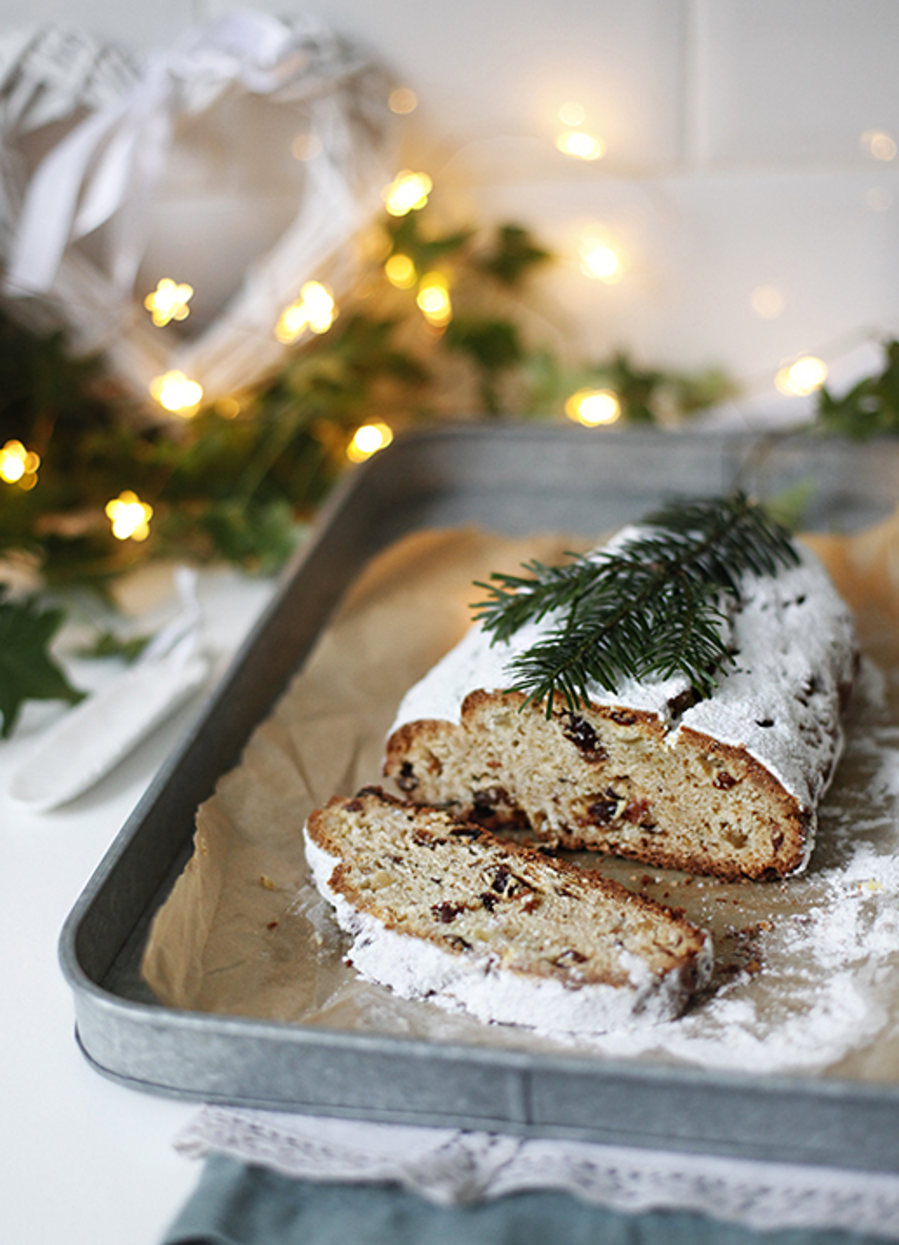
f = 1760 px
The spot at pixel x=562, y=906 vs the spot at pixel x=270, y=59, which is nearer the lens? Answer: The spot at pixel x=562, y=906.
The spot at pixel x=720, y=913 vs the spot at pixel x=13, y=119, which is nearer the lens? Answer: The spot at pixel x=720, y=913.
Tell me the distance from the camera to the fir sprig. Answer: 20.4 inches.
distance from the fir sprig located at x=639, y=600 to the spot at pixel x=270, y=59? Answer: 9.9 inches.
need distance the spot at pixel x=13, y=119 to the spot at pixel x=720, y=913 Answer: 14.9 inches.
